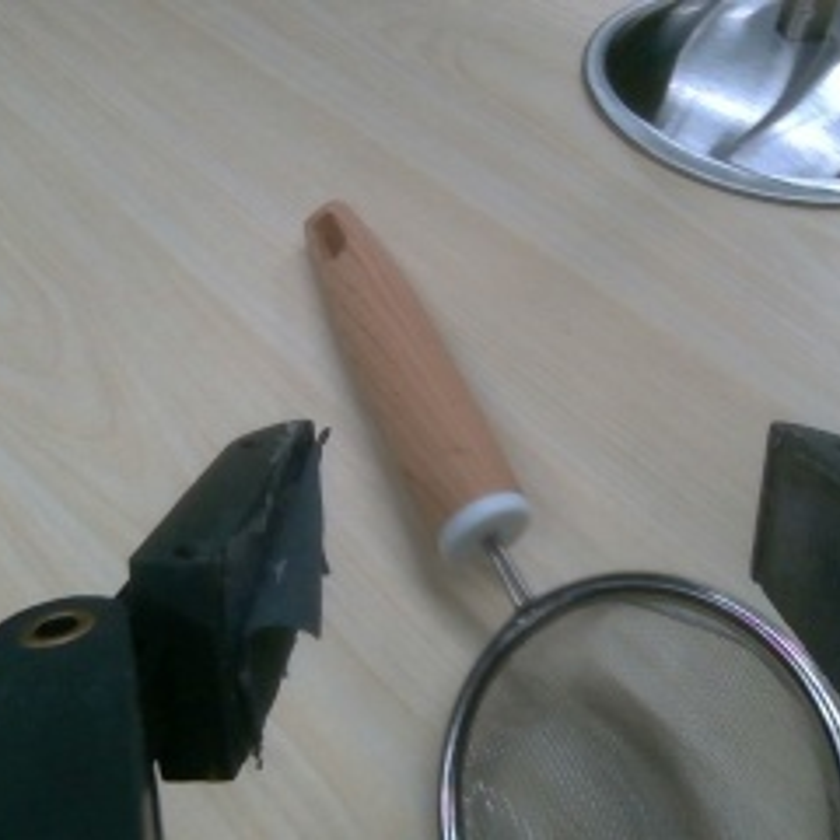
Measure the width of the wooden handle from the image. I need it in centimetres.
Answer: To fit around the wooden handle, the fingers should spread 2.3 cm.
